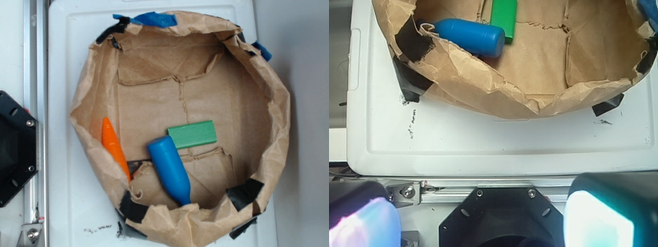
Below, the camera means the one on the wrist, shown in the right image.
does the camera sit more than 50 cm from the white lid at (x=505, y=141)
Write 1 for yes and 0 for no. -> 0
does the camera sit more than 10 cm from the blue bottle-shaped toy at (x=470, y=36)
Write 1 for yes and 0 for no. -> 1
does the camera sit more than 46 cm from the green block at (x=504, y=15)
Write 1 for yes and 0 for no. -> 0
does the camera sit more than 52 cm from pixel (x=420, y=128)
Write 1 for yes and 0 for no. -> 0
